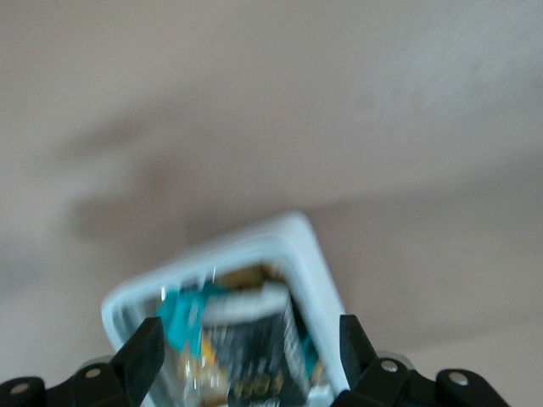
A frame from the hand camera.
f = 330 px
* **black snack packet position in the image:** (254, 356)
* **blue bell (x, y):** No blue bell in this image
